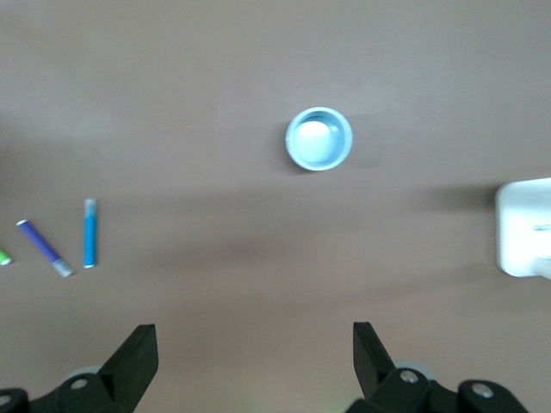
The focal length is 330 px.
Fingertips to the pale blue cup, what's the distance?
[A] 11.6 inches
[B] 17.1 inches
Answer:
B
